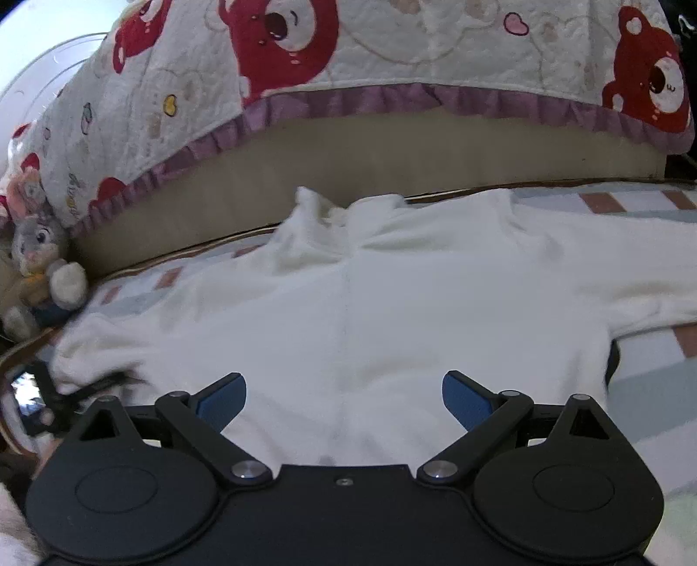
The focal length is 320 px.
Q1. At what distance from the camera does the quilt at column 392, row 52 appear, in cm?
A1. approx. 35.2 cm

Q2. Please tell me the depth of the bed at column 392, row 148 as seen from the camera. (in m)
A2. approx. 0.471 m

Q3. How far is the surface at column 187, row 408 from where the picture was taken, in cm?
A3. approx. 7.9 cm

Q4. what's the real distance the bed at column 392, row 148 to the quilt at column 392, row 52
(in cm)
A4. approx. 16.0 cm

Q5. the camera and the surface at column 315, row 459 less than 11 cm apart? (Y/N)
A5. N

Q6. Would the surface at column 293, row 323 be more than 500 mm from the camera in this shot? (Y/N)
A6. N

